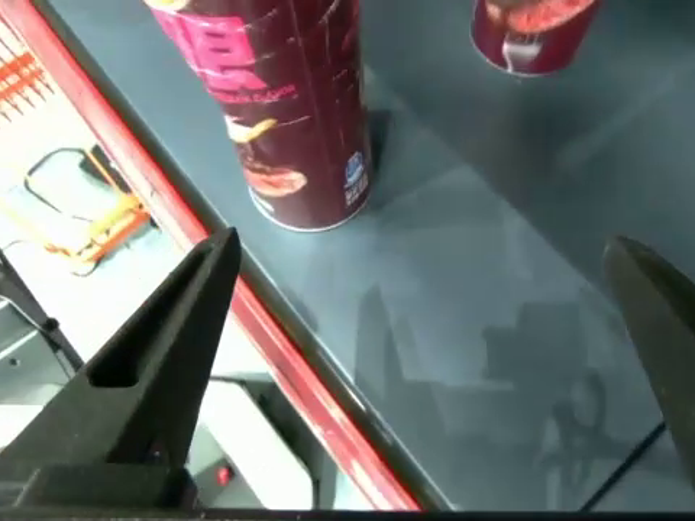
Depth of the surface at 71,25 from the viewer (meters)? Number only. 0.330
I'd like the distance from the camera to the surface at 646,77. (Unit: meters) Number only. 0.275
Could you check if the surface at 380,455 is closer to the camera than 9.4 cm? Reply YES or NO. NO
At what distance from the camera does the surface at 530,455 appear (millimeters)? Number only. 209
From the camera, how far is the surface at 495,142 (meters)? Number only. 0.267
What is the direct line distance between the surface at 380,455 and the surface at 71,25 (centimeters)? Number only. 33.5
